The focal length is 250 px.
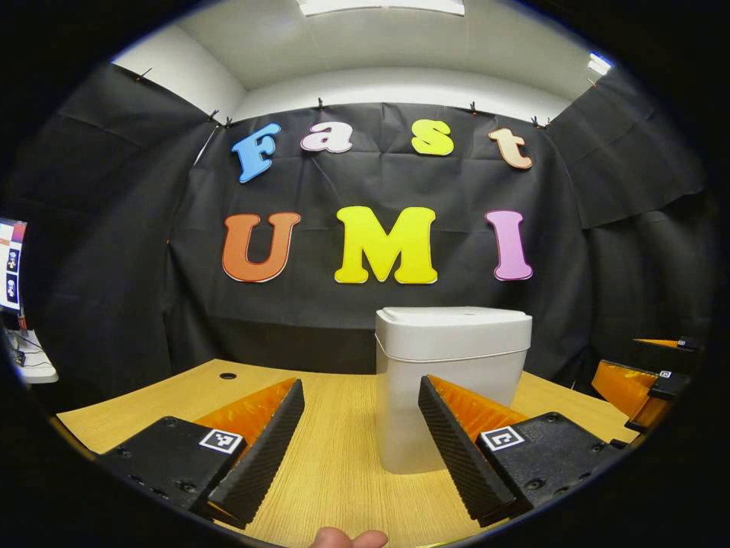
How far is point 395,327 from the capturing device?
239 mm

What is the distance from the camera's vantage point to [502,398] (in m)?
0.224

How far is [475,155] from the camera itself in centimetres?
82.7

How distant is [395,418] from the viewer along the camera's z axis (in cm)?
22.8

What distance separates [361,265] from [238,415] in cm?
71.0

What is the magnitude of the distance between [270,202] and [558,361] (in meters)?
1.300

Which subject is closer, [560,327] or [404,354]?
[404,354]

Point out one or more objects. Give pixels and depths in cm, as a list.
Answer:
- rounded lid (453, 321): 23.0 cm
- wood-grain desk (329, 457): 28.7 cm
- garbage bin (408, 396): 22.5 cm

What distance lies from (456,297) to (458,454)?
2.480 feet

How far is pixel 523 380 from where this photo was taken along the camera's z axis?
0.550 meters

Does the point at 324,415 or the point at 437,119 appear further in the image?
the point at 437,119

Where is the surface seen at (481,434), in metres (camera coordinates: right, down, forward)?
(0.045, 0.070, 0.066)

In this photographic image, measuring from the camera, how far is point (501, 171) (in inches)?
31.77

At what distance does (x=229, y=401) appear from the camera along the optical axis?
16.64 inches

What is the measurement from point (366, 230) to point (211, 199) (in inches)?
25.24

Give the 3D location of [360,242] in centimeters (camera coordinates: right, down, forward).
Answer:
(-1.4, -11.9, 79.7)

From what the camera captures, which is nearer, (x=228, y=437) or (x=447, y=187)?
(x=228, y=437)

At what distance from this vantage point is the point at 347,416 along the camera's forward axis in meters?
0.439
